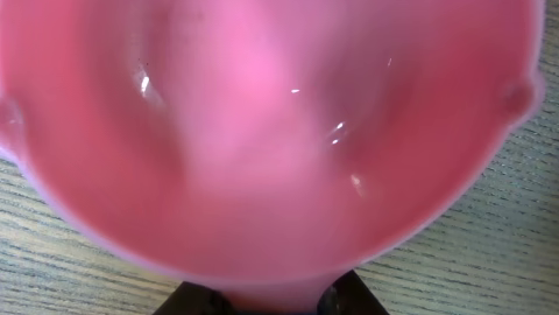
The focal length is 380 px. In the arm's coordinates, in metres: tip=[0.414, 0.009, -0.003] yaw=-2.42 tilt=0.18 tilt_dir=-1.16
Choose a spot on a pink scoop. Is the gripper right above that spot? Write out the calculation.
Pink scoop: at (255, 104)
Where the gripper would land: (276, 263)
Gap right in the picture ≈ -0.005 m
Gap up in the picture ≈ 0.040 m
Picture right, in the arm's axes = (cos(yaw), sin(yaw)) = (cos(-2.42), sin(-2.42)) = (-0.751, -0.661)
Picture up, in the arm's axes = (-sin(yaw), cos(yaw)) = (0.661, -0.751)
Move = gap right × picture right + gap up × picture up = -0.005 × (-0.751, -0.661) + 0.040 × (0.661, -0.751) = (0.030, -0.027) m
Goal = tip + move = (0.414, 0.009) + (0.030, -0.027) = (0.444, -0.018) m
Length of the move = √(0.030² + (-0.027)²) = 0.040 m
Lined up (within 0.02 m)? 0.040 ≥ 0.02, so no
